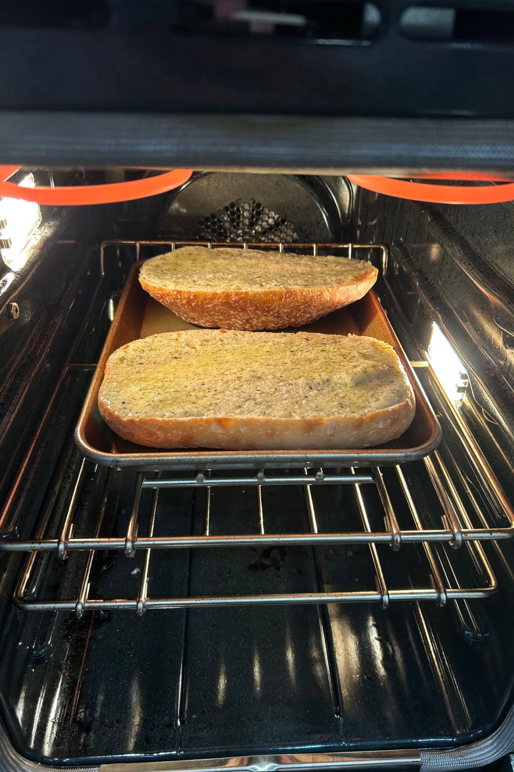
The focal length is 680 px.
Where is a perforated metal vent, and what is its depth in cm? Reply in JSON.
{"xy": [247, 224], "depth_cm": 87.2}
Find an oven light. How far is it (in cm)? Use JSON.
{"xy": [447, 366], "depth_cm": 68.6}
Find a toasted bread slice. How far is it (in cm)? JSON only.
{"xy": [256, 390], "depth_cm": 65.8}
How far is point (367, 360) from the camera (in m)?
0.696
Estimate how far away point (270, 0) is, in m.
0.320
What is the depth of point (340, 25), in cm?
32.6
